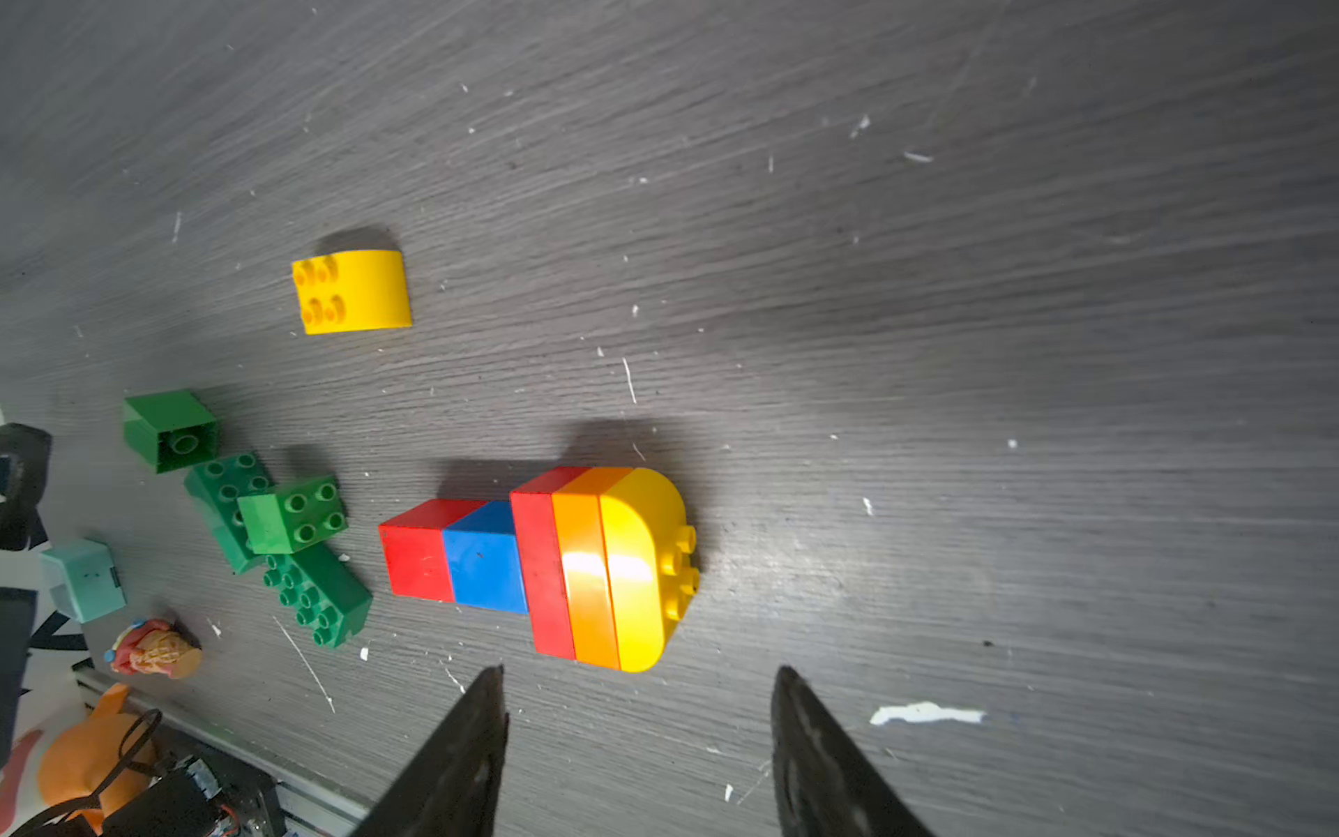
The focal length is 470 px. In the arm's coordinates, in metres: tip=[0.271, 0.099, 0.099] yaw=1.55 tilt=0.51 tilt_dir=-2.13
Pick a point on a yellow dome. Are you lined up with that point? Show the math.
Yellow dome: at (645, 569)
Going straight down, the gripper lands at: (753, 524)
Offset right in the image ≈ -0.026 m
Offset up in the image ≈ -0.005 m
Image right, in the arm's axes = (cos(yaw), sin(yaw)) = (cos(1.55), sin(1.55)) = (0.021, 1.000)
Image up, in the arm's axes = (-sin(yaw), cos(yaw)) = (-1.000, 0.021)
Move = offset right * image right + offset up * image up = -0.026 * (0.021, 1.000) + (-0.005) * (-1.000, 0.021) = (0.004, -0.026) m
Goal = tip + move = (0.271, 0.099) + (0.004, -0.026) = (0.275, 0.073) m
Length of the move = sqrt(0.004^2 + (-0.026)^2) = 0.026 m
Lined up (within 0.02 m)? 0.026 >= 0.02, so no
